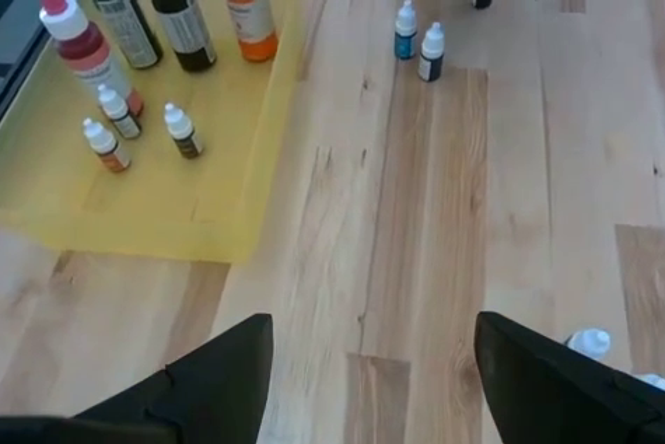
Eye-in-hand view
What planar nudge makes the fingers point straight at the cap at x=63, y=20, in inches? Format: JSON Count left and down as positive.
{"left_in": 7.7, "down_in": -4.0}
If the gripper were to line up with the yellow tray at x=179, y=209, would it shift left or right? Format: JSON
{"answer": "left"}
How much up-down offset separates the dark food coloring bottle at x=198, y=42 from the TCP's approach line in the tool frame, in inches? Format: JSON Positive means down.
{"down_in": -3.7}
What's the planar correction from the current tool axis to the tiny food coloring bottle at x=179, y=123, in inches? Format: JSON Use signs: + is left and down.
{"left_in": 5.0, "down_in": -1.3}
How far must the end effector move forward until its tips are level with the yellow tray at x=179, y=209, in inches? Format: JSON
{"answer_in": 9.4}
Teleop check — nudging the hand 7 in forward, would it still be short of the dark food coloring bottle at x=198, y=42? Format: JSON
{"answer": true}
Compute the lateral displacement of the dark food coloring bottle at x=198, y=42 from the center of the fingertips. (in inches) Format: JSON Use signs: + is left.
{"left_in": 5.0}
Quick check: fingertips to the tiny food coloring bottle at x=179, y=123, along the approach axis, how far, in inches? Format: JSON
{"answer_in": 9.8}
